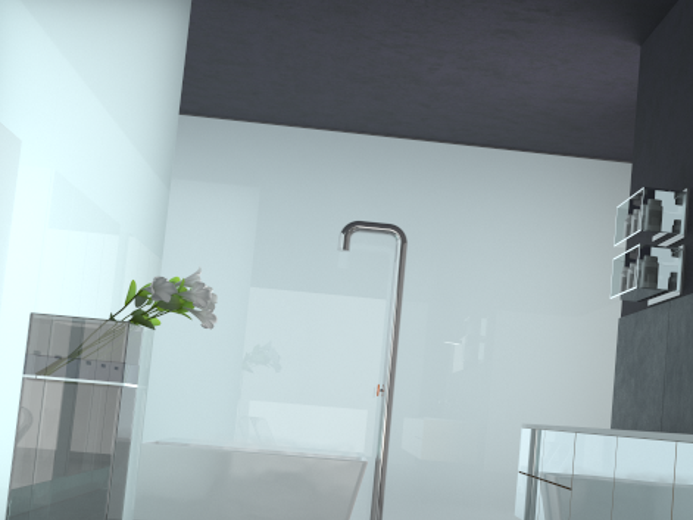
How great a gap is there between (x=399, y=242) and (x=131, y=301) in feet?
14.5

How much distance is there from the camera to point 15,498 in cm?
790

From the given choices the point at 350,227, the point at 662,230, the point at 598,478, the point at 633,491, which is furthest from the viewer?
the point at 350,227

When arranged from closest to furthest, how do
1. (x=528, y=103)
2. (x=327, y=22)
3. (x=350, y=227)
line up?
(x=327, y=22)
(x=528, y=103)
(x=350, y=227)

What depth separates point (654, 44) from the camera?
8609 mm

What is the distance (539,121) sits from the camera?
11.6 meters

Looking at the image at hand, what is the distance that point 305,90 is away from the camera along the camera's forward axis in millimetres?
11425

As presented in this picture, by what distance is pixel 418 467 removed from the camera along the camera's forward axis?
12.5 m

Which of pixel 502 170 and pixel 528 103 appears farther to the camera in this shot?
pixel 502 170

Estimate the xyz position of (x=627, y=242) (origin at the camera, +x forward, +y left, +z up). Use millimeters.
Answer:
(7754, -1694, 108)

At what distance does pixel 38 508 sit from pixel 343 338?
5.12 m

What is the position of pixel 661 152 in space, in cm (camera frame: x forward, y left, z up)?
(808, -198, 68)

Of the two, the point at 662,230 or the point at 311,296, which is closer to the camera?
the point at 662,230

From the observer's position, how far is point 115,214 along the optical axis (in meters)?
8.89

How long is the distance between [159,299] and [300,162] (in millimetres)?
5264

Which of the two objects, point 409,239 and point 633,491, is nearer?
point 633,491

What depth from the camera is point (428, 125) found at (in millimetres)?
12263

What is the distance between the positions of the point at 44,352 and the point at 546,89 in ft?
15.2

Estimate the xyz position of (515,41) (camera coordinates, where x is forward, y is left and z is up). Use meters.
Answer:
(9.29, -1.21, 1.56)

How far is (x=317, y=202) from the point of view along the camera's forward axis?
42.0ft

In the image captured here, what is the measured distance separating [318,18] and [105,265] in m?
2.27

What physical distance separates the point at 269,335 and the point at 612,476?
25.4ft

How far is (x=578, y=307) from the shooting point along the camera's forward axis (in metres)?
12.7
